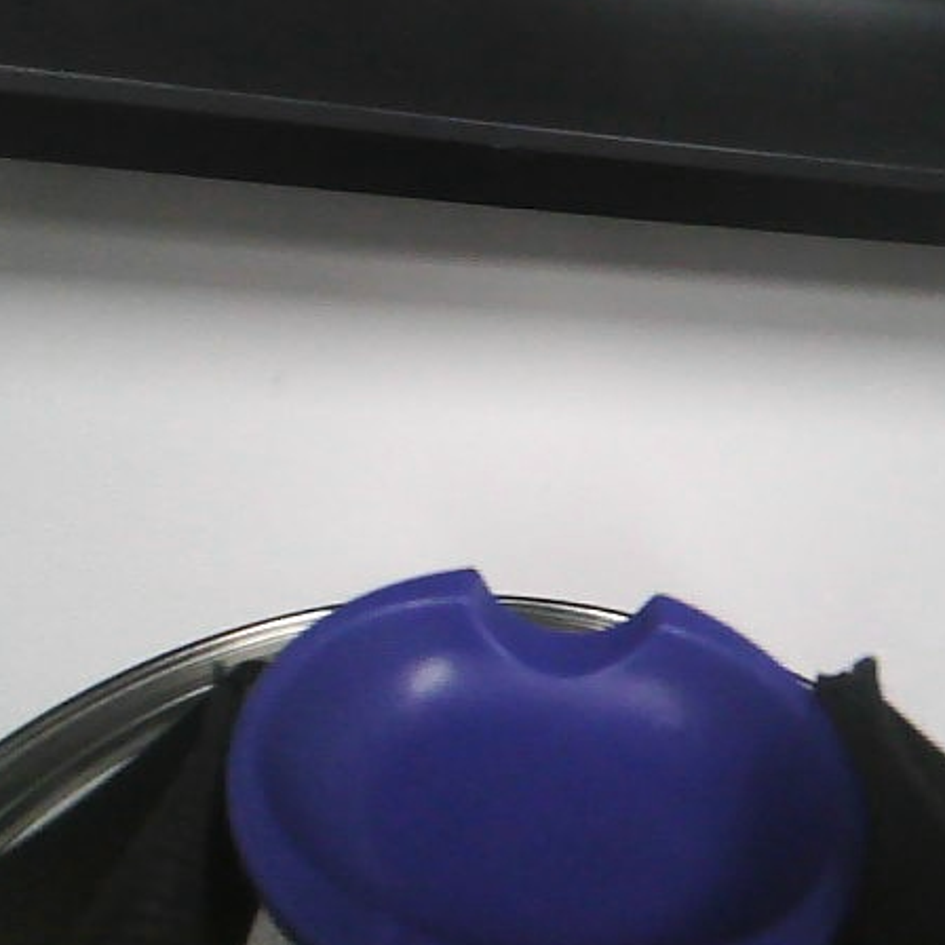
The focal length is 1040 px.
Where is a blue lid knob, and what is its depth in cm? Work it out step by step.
Position in the image: (488, 802)
Edges: (228, 782), (855, 782)
Size in the image = 855 - 228 = 627 px
Actual size ~ 5.8 cm
Depth = focal length * actual size / size in the image = 1040 * 5.8 / 627 = 9.6 cm
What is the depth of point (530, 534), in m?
0.407
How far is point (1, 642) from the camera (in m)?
0.373
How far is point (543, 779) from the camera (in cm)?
10.9
